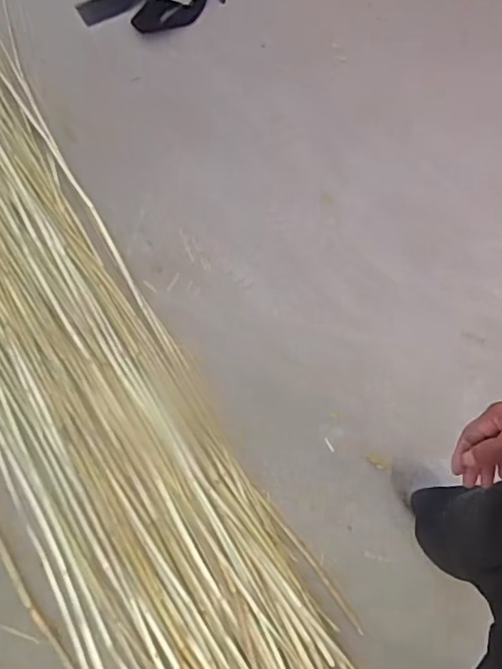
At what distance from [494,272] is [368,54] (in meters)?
0.82

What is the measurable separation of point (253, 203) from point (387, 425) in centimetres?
83.0

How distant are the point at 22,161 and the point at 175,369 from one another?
782 millimetres

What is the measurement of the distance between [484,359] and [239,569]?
2.645 feet

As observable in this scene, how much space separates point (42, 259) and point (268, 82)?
896mm

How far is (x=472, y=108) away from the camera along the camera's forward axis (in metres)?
1.62

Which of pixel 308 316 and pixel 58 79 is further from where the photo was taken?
pixel 58 79

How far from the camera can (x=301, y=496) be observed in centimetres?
128.3

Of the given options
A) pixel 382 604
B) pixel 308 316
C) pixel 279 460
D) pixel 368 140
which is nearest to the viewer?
pixel 382 604

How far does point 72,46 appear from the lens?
1897 mm

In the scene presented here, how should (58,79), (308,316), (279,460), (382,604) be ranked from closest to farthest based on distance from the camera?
(382,604), (279,460), (308,316), (58,79)

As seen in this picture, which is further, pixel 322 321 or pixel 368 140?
pixel 368 140

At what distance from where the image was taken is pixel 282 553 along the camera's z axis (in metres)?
1.22

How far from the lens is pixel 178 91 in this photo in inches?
73.11

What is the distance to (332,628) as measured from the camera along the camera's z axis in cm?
114.2

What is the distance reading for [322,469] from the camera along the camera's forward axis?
130.5 centimetres

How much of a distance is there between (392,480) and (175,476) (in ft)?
1.72

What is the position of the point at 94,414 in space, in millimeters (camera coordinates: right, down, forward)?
(-367, 204, 1381)

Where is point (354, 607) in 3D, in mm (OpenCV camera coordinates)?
(241, 619, 1156)

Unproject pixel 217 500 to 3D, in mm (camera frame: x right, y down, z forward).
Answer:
(-67, 395, 1261)

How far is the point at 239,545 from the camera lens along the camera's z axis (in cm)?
122.3

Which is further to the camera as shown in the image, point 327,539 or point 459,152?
point 459,152

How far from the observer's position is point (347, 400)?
135.3 centimetres
